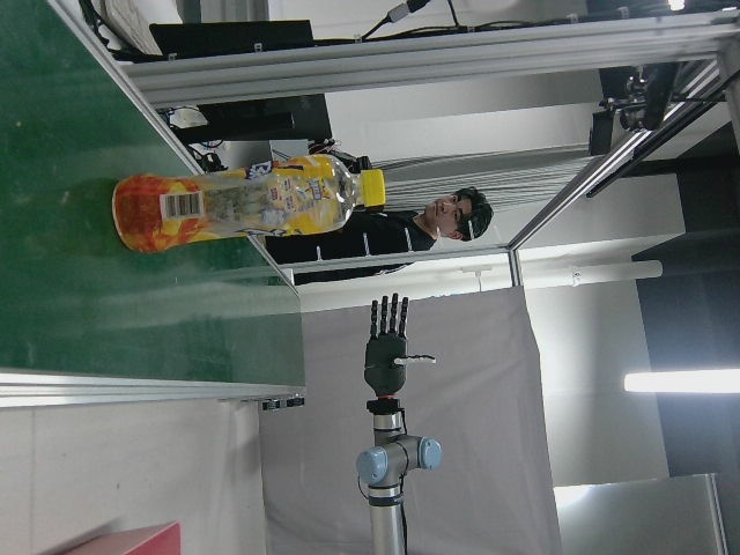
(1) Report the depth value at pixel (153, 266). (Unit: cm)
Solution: 49.7 cm
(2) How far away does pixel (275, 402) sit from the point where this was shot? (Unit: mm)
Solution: 1457 mm
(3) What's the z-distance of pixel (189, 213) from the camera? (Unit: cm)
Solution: 43.7 cm
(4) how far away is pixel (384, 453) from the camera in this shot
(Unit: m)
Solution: 1.269 m
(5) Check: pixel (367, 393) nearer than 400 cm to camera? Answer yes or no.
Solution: Yes
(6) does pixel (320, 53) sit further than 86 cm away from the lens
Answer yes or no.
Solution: No
